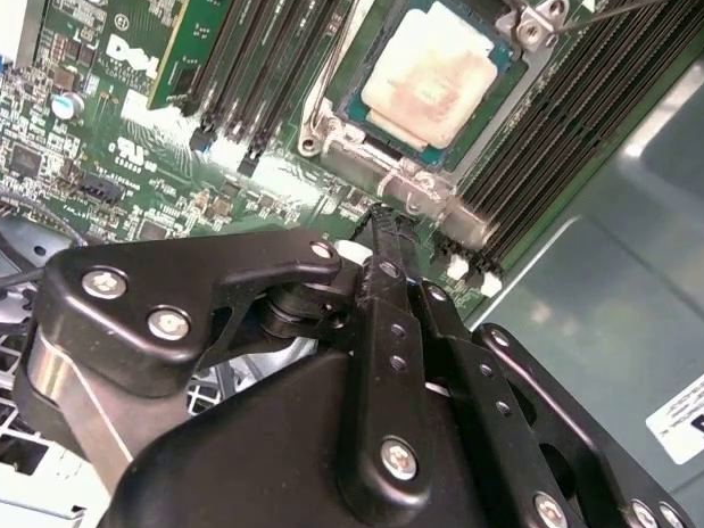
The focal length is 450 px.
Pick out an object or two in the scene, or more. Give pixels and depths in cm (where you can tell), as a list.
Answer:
- silver cpu cover [414, 182]: 19.9 cm
- case wall [628, 290]: 16.6 cm
- thin wire lever [612, 14]

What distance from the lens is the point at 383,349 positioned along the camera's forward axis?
8.4cm

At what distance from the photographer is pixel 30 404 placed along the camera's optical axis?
7.6 cm

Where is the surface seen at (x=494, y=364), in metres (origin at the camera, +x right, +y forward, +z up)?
(0.031, 0.099, -0.022)

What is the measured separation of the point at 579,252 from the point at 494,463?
15.2 cm

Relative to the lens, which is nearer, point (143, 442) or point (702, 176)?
point (143, 442)

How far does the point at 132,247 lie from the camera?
0.08m

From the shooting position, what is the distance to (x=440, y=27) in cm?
16.5

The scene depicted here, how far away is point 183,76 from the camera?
0.16 metres

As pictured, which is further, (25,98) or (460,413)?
(25,98)

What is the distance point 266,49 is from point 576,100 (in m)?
0.13

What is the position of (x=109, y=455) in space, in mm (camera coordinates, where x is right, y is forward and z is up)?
(-33, 61, -26)

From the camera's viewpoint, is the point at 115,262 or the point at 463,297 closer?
the point at 115,262

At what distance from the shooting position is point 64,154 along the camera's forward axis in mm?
191

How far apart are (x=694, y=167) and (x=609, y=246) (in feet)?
0.13

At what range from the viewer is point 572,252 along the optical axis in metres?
0.20

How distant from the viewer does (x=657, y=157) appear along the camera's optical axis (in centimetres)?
18.3

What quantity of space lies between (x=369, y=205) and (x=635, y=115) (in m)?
0.12
